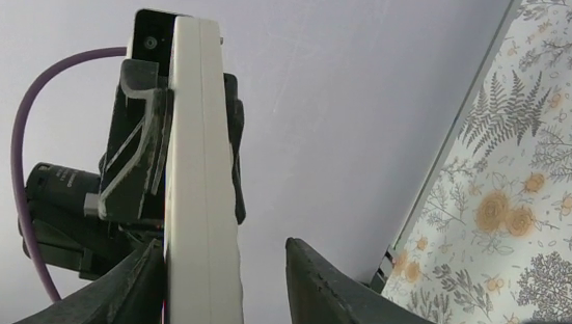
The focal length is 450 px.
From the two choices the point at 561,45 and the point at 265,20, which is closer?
the point at 561,45

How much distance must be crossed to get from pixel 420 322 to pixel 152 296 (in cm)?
6.6

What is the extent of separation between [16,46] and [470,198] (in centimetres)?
60.0

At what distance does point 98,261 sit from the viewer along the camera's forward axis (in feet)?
1.007

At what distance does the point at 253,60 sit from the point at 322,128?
0.140 m

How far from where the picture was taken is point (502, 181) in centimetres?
49.6

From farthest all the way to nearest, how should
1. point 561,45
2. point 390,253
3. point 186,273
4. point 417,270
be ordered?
point 390,253, point 417,270, point 561,45, point 186,273

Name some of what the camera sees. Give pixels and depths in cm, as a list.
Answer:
- remote (201, 168): 14.0 cm

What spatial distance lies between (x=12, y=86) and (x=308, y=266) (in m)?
0.616

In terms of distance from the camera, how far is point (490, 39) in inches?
23.97

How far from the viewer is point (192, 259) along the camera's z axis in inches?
4.68

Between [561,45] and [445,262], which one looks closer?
[561,45]

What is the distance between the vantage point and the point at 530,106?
494mm

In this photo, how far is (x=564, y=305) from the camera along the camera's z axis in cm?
38.5

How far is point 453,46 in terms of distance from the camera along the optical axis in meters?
0.669

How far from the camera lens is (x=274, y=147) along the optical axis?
0.670 meters

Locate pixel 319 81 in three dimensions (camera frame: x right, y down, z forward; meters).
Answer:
(0.044, -0.112, 0.651)

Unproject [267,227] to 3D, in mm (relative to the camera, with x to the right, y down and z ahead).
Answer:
(-31, 105, 708)
